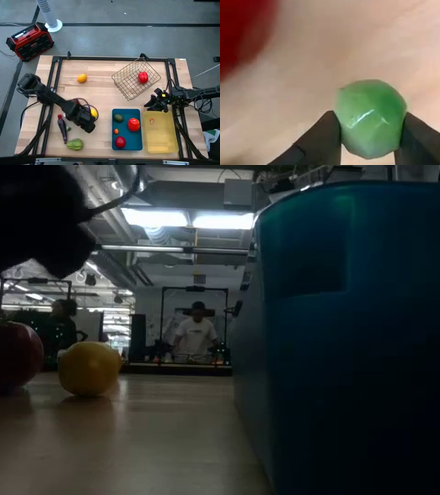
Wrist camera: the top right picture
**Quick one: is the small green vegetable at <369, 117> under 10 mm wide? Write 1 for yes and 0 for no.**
0

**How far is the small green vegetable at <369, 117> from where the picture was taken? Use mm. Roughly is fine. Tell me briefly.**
I'd say 92 mm.

